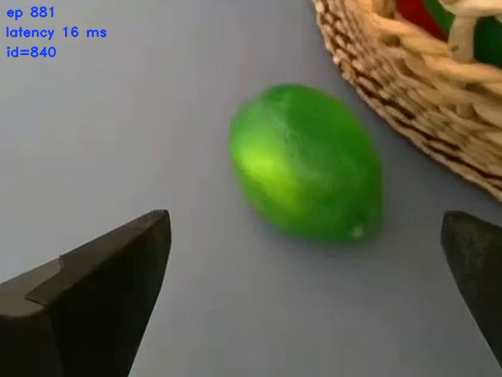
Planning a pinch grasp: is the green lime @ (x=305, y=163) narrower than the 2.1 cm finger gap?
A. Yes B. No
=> B. No
